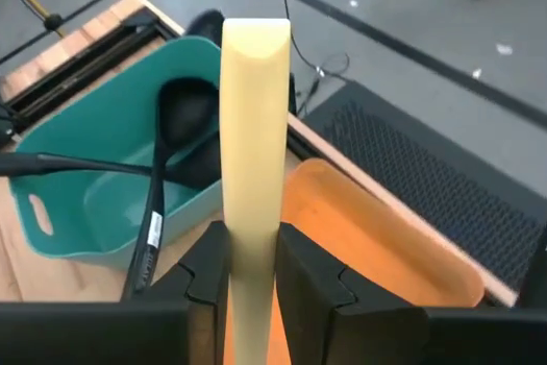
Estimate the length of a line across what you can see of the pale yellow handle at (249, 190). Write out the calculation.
True size: about 1.8 cm
Opposite edges: (223, 190), (281, 192)
Size in the image = sqrt((281 - 223)^2 + (192 - 190)^2) = 58 px
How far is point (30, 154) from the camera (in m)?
0.366
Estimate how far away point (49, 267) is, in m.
0.441
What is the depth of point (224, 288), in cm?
7.7
